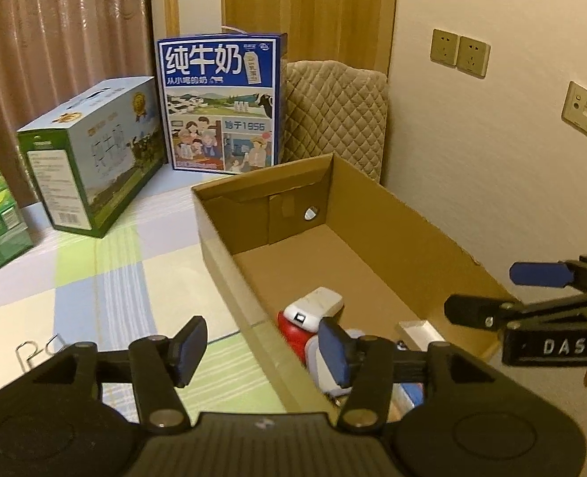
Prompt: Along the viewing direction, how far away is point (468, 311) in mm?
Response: Approximately 174 mm.

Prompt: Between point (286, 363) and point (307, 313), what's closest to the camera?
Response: Point (286, 363).

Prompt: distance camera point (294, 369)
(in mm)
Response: Approximately 229 mm.

